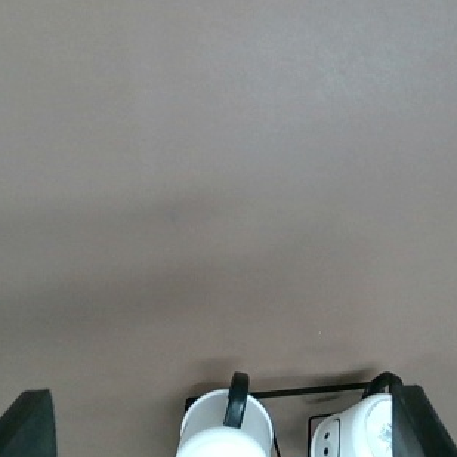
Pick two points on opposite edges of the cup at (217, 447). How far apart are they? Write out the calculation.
Physical size ~ 8.1 cm
Endpoints: (179, 444), (269, 451)
Size in pixels = sqrt((269 - 179)**2 + (451 - 444)**2) = 90 px
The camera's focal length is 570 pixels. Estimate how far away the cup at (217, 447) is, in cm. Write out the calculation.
Distance from the camera = focal length * physical size / size in pixels = 570 * 8.1 / 90 = 51.3 cm
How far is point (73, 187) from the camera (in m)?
0.62
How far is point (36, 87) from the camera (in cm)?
60.4
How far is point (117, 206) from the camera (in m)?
0.62
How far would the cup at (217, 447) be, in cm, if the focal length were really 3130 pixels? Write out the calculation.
Distance from the camera = focal length * physical size / size in pixels = 3130 * 8.1 / 90 = 281.7 cm
